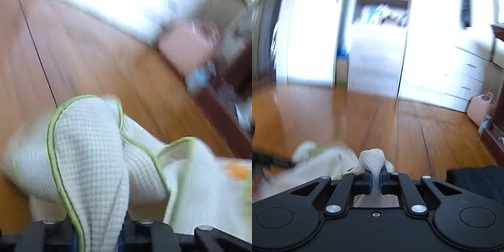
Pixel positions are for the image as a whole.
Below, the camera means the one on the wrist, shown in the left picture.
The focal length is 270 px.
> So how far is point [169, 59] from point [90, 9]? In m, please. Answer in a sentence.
The straight-line distance between point [169, 59] and point [90, 9] is 0.420 metres.
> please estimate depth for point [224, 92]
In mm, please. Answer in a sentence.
Measured from the camera, point [224, 92] is 1049 millimetres away.
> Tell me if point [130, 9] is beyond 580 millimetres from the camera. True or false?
true
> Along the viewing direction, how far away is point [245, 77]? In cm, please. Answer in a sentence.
The camera sees point [245, 77] at a depth of 105.9 centimetres.
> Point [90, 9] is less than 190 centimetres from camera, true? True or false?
true
